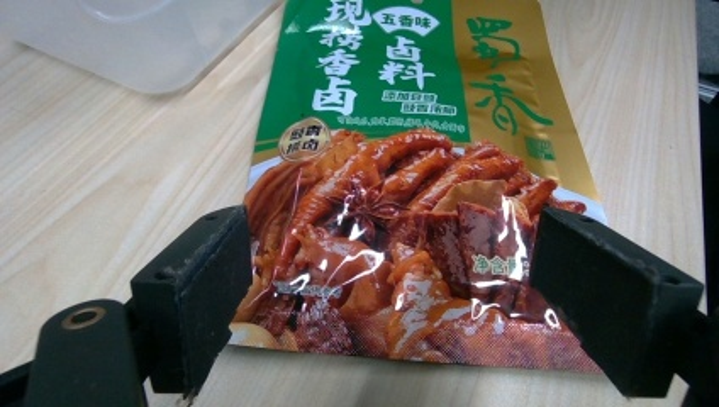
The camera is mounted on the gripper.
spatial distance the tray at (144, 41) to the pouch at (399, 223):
5.4 inches.
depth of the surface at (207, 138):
7.2 inches.
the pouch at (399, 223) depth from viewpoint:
5.9 inches.
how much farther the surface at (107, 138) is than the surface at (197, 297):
4.5 inches.
